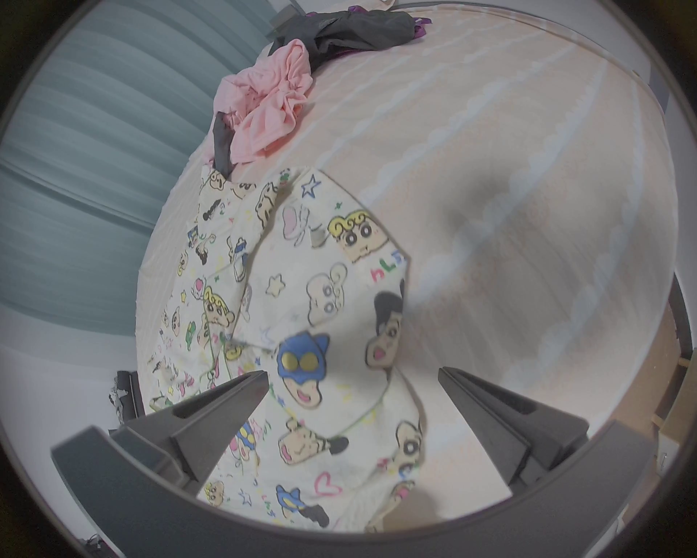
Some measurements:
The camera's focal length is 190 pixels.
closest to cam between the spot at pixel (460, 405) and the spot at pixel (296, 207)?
the spot at pixel (460, 405)

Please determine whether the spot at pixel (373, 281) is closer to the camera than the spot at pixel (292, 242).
yes

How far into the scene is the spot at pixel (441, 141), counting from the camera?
11.9 centimeters

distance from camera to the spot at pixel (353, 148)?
15.7 centimeters

